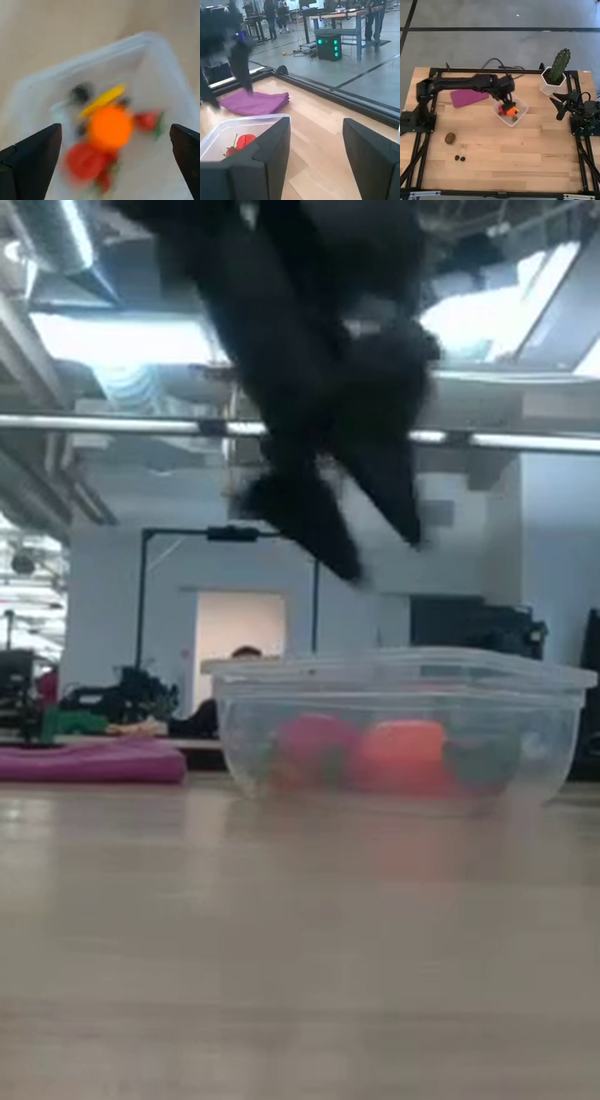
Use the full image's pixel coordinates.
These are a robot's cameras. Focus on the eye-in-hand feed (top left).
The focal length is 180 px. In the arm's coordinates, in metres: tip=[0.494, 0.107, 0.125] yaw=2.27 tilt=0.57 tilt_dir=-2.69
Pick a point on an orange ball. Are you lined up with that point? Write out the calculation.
Orange ball: at (110, 125)
Going straight down, the gripper lands at: (98, 135)
Offset right in the image ≈ 0.013 m
Offset up in the image ≈ 0.011 m
Image right, in the arm's axes = (cos(yaw), sin(yaw)) = (cos(2.27), sin(2.27)) = (-0.644, 0.765)
Image up, in the arm's axes = (-sin(yaw), cos(yaw)) = (-0.765, -0.644)
Move = offset right × image right + offset up × image up = 0.013 × (-0.644, 0.765) + 0.011 × (-0.765, -0.644) = (-0.017, 0.003) m
Goal = tip + move = (0.494, 0.107) + (-0.017, 0.003) = (0.477, 0.110) m
Length of the move = √((-0.017)² + 0.003²) = 0.017 m
Lined up (within 0.02 m)? 0.017 < 0.02, so yes
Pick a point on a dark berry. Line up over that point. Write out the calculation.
Dark berry: at (82, 91)
Going straight down, the gripper lands at: (98, 135)
Offset right in the image ≈ -0.016 m
Offset up in the image ≈ 0.054 m
Image right, in the arm's axes = (cos(yaw), sin(yaw)) = (cos(2.27), sin(2.27)) = (-0.644, 0.765)
Image up, in the arm's axes = (-sin(yaw), cos(yaw)) = (-0.765, -0.644)
Move = offset right × image right + offset up × image up = -0.016 × (-0.644, 0.765) + 0.054 × (-0.765, -0.644) = (-0.031, -0.047) m
Goal = tip + move = (0.494, 0.107) + (-0.031, -0.047) = (0.463, 0.060) m
Length of the move = √((-0.031)² + (-0.047)²) = 0.056 m
Lined up already (within 0.02 m)? 0.056 ≥ 0.02, so no
